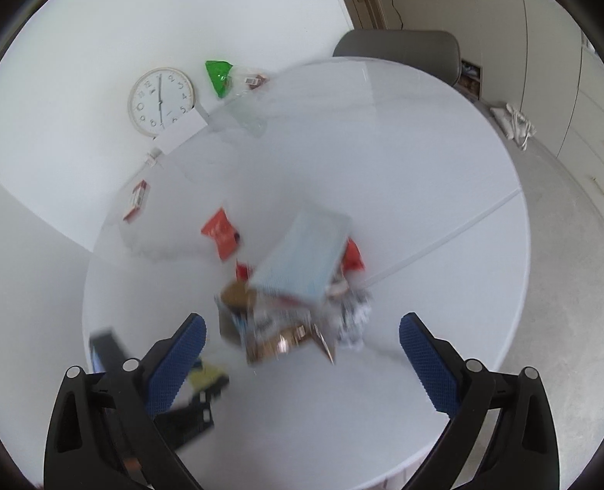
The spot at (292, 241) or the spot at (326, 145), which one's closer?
spot at (292, 241)
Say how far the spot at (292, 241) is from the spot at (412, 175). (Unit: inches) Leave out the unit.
8.3
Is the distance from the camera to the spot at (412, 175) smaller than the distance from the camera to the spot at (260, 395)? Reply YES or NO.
NO.
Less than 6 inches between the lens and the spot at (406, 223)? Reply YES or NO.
NO.
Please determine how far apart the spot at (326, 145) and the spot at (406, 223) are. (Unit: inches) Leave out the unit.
8.4
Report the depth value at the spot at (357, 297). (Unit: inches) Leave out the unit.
8.8
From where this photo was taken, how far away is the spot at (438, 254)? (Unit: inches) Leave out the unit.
9.7
